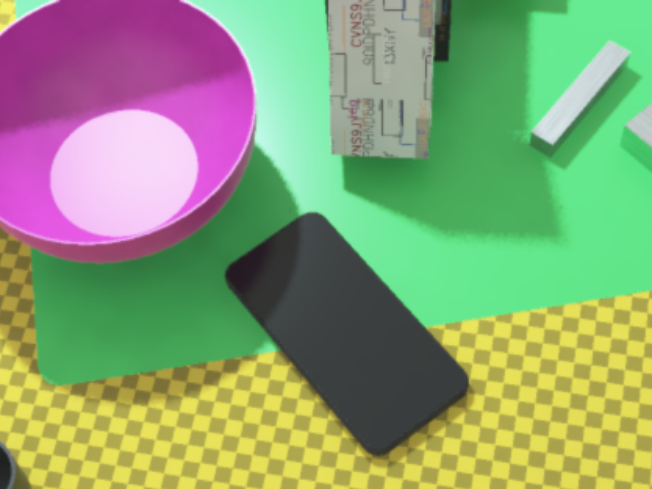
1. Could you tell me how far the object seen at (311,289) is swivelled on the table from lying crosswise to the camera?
About 53 degrees.
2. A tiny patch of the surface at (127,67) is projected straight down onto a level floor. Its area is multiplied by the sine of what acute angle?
About 47 degrees.
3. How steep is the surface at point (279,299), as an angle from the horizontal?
About 0 degrees.
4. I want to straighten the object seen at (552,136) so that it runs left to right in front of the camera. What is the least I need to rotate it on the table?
About 52 degrees.
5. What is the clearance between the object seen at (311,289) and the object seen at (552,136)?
About 13 cm.
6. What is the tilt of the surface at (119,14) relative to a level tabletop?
About 76 degrees.
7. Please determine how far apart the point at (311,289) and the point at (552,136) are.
About 17 cm.
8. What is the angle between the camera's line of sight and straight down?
About 29 degrees.
